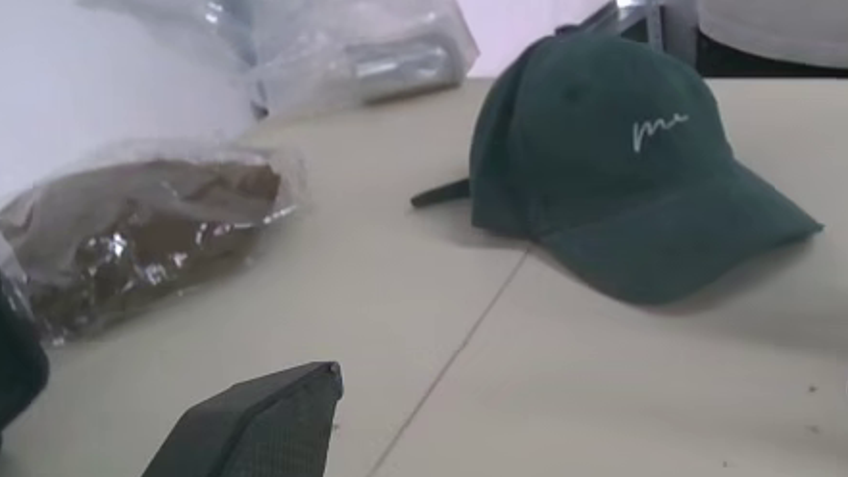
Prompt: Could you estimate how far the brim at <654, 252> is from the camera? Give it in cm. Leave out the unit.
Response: 45.1

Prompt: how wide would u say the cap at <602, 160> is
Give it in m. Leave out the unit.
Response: 0.217

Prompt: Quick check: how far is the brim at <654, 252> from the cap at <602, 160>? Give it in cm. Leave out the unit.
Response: 7.2

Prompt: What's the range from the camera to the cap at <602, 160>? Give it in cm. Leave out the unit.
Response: 47.7

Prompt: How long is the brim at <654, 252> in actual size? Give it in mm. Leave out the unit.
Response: 139

